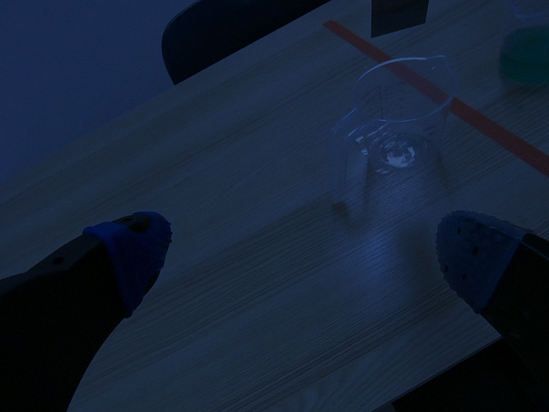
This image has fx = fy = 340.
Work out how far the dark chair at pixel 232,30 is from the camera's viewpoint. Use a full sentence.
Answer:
Relative to the camera, the dark chair at pixel 232,30 sits at a depth of 63.9 cm.
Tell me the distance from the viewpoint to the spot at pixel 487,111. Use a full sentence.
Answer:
The range from the camera to the spot at pixel 487,111 is 37.0 cm.
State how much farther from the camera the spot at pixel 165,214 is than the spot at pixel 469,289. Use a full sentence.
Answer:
The depth offset of the spot at pixel 165,214 relative to the spot at pixel 469,289 is 34.6 cm.
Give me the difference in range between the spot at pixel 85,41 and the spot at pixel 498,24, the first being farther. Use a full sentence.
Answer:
Taking the spot at pixel 498,24 as the reference, the spot at pixel 85,41 is farther away by 32.0 cm.
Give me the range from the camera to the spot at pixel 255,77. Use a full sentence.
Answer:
From the lens, the spot at pixel 255,77 is about 55.4 cm away.
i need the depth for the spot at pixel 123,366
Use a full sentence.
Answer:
Along the camera's viewing axis, the spot at pixel 123,366 is 33.4 cm out.
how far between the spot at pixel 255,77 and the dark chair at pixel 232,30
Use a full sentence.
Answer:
The distance from the spot at pixel 255,77 to the dark chair at pixel 232,30 is 16.1 cm.
